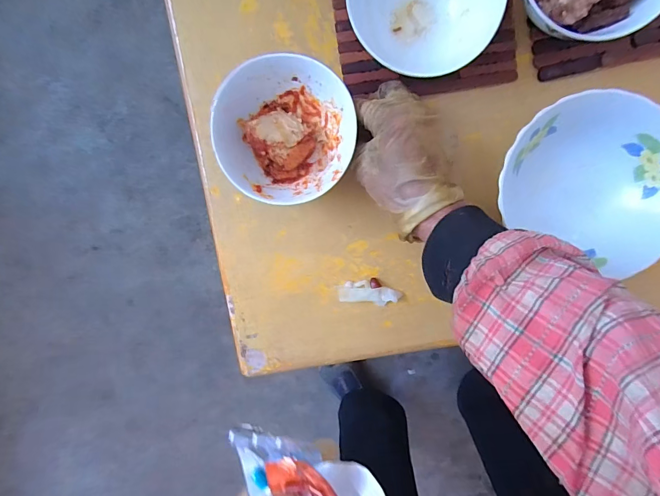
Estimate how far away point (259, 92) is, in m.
0.288
